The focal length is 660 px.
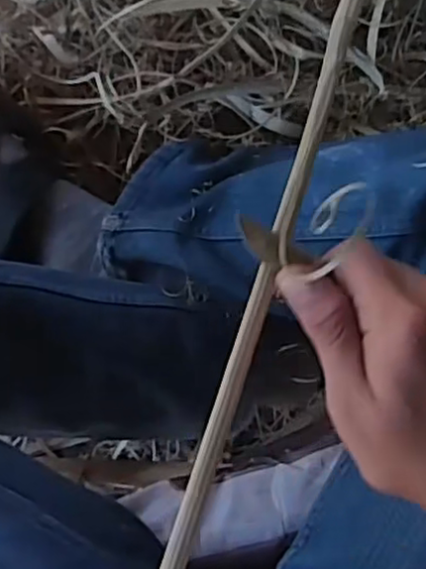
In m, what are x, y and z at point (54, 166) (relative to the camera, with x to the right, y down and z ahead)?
(-0.142, -0.107, 0.613)

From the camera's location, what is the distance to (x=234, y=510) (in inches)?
17.61

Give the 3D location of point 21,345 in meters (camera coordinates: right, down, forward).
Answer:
(-0.133, 0.043, 0.473)

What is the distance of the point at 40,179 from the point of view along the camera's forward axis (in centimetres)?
57.5

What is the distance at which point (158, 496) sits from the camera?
1.503 ft

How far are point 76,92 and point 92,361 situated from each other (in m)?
0.27

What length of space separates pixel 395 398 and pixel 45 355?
303mm

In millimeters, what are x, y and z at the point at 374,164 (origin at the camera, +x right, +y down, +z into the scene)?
(126, -94, 508)

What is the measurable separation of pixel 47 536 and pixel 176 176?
1.004 feet

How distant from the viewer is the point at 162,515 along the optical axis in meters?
0.45

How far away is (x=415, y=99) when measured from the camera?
612 mm

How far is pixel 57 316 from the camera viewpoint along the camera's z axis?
476mm

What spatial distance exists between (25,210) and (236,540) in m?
0.32

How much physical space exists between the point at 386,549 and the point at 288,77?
0.39 m

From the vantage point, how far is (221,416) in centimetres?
25.3

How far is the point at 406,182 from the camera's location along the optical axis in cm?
47.5

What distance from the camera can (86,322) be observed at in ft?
1.59

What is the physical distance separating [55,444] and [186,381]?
185mm
